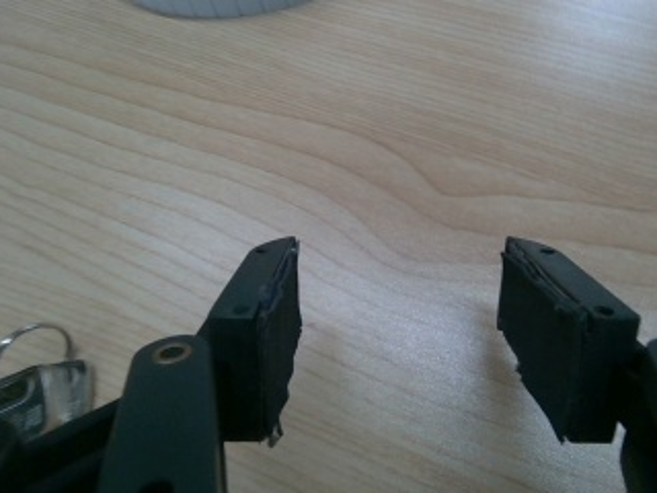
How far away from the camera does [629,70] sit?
14.6 cm

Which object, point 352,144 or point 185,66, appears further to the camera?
point 185,66

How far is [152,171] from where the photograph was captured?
0.526ft

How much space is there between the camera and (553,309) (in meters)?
0.072

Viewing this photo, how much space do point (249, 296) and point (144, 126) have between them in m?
0.122

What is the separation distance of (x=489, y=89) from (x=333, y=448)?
126 millimetres

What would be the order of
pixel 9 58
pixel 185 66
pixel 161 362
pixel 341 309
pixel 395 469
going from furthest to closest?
1. pixel 9 58
2. pixel 185 66
3. pixel 341 309
4. pixel 395 469
5. pixel 161 362

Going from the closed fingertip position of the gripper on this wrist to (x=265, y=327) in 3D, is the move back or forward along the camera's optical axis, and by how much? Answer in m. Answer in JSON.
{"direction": "back", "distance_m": 0.040}

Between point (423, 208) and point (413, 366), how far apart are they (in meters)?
0.048

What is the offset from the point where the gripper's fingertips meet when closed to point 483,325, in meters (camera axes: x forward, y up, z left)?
(0.006, -0.015, -0.024)

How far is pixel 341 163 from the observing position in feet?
0.487

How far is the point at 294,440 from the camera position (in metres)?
0.113

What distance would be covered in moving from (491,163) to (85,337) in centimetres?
13.4

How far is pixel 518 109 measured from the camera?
146 millimetres

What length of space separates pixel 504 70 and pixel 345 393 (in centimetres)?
12.3

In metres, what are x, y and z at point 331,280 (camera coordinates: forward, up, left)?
(0.130, -0.010, -0.001)

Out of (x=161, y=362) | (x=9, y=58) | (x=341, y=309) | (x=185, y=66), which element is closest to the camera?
(x=161, y=362)

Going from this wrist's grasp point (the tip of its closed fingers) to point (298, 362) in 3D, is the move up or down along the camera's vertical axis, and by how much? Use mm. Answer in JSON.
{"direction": "down", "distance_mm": 25}

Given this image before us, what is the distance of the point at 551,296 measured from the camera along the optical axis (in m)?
0.074

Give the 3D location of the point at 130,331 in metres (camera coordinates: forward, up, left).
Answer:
(0.135, -0.025, 0.057)

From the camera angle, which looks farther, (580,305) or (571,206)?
(571,206)

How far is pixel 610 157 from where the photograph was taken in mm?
133

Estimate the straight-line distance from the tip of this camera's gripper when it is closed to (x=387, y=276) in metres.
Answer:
0.017

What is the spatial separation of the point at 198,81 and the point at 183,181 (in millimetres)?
47

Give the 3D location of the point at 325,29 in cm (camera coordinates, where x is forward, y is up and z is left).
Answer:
(17.9, 8.7, 0.1)

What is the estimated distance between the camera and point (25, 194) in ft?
0.544
